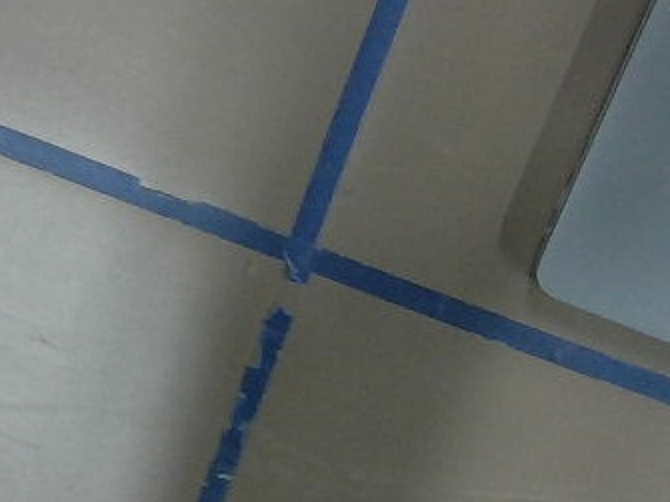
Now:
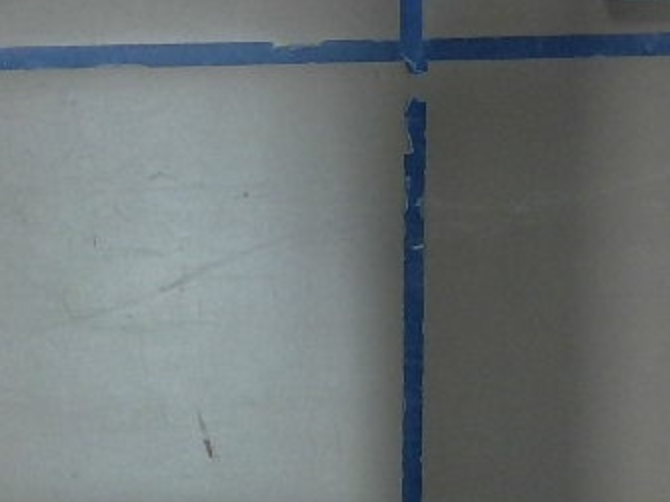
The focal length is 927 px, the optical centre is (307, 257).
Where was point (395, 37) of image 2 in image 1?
[284, 230]
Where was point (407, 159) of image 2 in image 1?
[248, 372]
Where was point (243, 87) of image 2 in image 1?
[86, 216]
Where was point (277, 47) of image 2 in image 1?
[143, 186]
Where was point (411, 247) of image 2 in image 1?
[216, 473]
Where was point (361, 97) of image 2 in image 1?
[220, 281]
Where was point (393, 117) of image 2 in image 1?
[249, 318]
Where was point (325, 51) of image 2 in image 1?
[198, 214]
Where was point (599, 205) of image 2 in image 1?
out of view
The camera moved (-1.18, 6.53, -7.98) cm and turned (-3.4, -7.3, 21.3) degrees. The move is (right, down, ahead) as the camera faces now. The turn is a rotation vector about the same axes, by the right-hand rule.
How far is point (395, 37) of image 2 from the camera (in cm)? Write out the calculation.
Match in image 1: (284, 230)
Lens distortion: small
With the camera's turn undone = (284, 230) rotated by (3.4, 7.3, -21.3) degrees = (381, 164)
Shift in y = 164 - 37 = 127 px
Pixels from centre = 164 - 257 = -93 px
Depth = (focal length * move down - pixels from centre * move ahead) / shift = (927 * 6.53 - (-93) * (-7.98)) / 127 = (6053.31 - 742.14) / 127 = 5311.17 / 127 = 41.8 cm
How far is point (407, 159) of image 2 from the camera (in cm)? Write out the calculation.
Match in image 1: (248, 372)
Lens distortion: small
With the camera's turn undone = (248, 372) rotated by (3.4, 7.3, -21.3) degrees = (399, 310)
Shift in y = 310 - 159 = 151 px
Pixels from centre = 310 - 257 = 53 px
Depth = (focal length * move down - pixels from centre * move ahead) / shift = (927 * 6.53 - 53 * (-7.98)) / 151 = (6053.31 - (-422.94)) / 151 = 6476.25 / 151 = 42.9 cm
